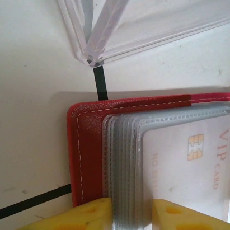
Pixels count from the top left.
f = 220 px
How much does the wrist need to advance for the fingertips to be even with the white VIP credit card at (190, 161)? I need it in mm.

10mm

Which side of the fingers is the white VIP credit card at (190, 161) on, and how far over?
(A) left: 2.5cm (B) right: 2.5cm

B

